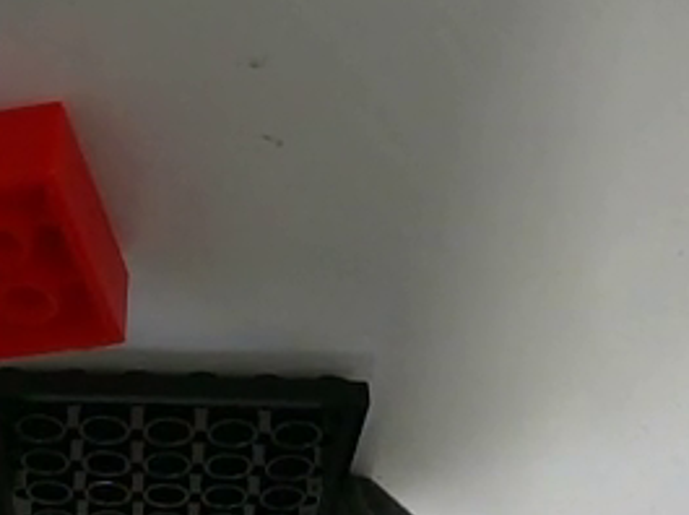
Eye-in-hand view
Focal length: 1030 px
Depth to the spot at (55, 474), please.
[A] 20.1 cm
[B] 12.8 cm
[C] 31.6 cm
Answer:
[B] 12.8 cm
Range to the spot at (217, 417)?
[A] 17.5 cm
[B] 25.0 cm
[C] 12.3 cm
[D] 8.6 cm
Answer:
[C] 12.3 cm
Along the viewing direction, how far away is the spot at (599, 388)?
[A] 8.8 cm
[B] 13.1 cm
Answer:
[B] 13.1 cm
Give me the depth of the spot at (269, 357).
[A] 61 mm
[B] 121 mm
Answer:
[B] 121 mm
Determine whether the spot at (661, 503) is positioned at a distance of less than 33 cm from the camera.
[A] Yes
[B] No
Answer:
[A] Yes
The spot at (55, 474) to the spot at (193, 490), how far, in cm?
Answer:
1.9 cm.
